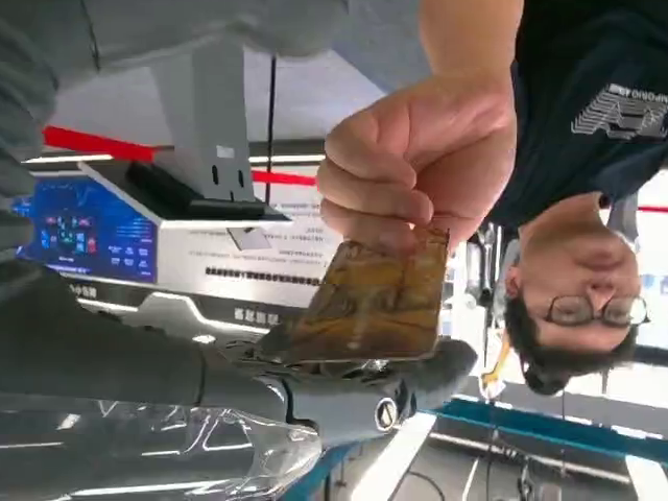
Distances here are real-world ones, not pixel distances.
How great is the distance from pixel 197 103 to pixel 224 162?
15.2 cm

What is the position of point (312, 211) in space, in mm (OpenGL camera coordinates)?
(-256, 461, -5355)

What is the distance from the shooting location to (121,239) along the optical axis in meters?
6.564

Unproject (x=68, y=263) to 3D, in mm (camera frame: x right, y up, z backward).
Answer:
(-4138, -205, -6989)

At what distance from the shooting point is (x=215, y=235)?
5.889m

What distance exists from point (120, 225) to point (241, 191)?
608.8 cm

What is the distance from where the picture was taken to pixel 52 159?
6.941 m

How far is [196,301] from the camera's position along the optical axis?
6.120 metres

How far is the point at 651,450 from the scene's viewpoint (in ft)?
9.792

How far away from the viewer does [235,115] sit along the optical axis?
3.883 ft

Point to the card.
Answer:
(367, 296)

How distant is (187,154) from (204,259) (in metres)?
5.116

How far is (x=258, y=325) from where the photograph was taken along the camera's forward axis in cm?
574.9

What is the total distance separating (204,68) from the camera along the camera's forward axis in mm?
1089
